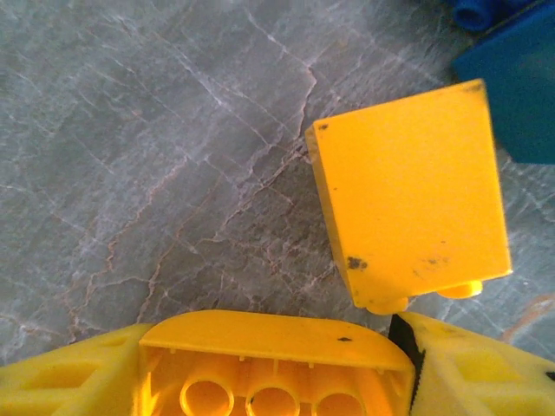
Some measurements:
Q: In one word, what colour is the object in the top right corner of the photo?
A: Blue
Q: I want the one farther from the camera, point (378, 301) or point (362, 48). Answer in a sentence.
A: Comparing how far point (378, 301) and point (362, 48) are from the camera, the farther is point (362, 48).
Q: Depth reading at point (323, 222)? Round it. Tell me briefly.
A: The camera sees point (323, 222) at a depth of 10 cm.
Q: Is the camera more than 17 cm away from the long yellow brick seen at (260, 334)?
A: No.
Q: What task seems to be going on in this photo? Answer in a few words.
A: Handling toy building bricks
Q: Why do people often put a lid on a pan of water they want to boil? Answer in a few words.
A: To keep the heat in
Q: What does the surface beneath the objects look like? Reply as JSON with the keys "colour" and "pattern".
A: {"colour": "grey", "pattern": "stone-like with pale veins"}
